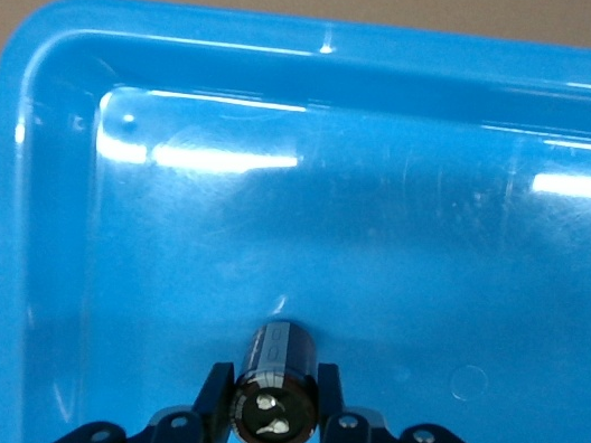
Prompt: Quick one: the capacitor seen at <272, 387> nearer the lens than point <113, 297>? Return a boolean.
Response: true

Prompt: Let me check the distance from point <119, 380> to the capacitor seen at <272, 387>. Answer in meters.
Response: 0.097 m

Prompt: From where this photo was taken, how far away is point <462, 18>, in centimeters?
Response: 17.3 cm

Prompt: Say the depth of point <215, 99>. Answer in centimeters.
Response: 18.0 cm

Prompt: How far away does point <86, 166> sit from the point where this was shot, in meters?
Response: 0.181 m

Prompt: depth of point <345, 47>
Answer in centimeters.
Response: 14.6 cm

